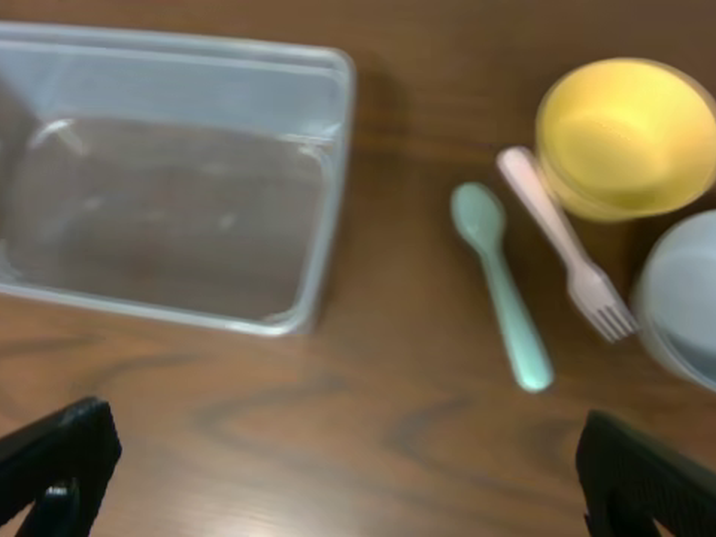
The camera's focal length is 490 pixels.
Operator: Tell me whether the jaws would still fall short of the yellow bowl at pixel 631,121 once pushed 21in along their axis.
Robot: Nope
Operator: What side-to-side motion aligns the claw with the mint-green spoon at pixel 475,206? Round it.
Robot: Best guess: 4in to the right.
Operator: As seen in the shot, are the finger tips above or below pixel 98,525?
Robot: The finger tips appear above pixel 98,525 in the shot.
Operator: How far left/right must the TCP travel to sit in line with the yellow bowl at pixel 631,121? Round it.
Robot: Estimate: 9in to the right.
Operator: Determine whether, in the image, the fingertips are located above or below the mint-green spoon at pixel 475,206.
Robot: In the image, the fingertips are below the mint-green spoon at pixel 475,206.
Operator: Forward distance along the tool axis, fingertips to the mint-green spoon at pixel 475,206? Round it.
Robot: 11in or so.
